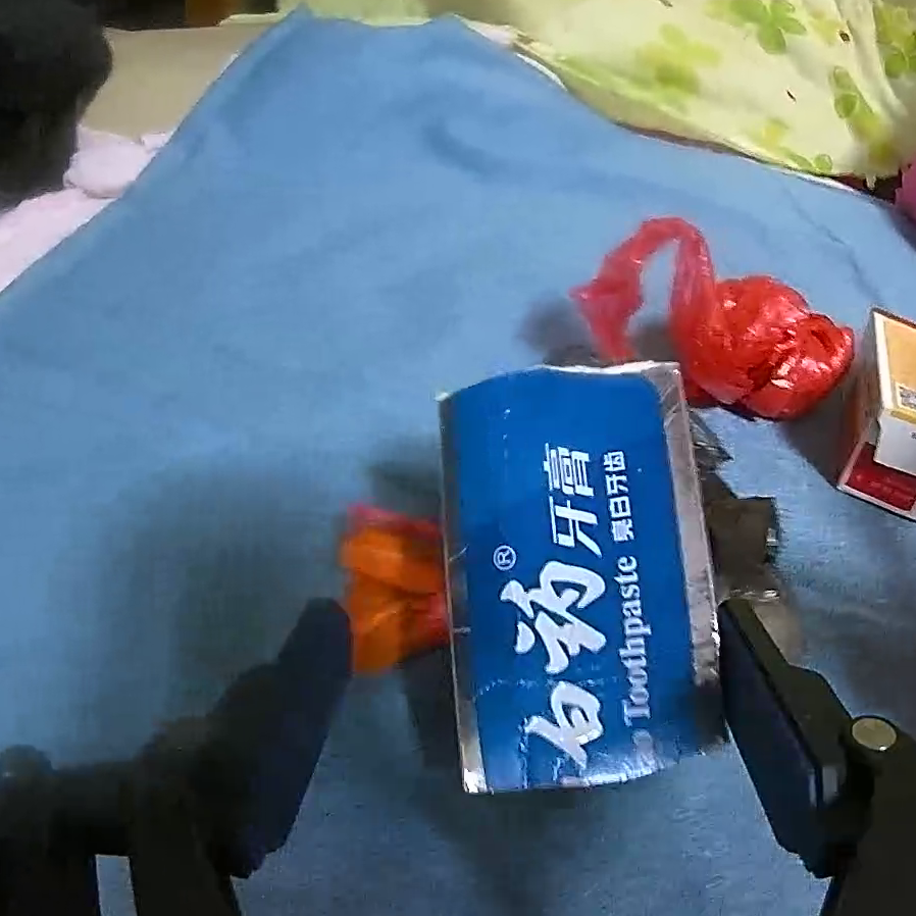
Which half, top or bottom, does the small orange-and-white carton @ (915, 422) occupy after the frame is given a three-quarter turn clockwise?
top
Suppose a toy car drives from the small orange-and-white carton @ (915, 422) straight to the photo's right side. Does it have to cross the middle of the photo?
no
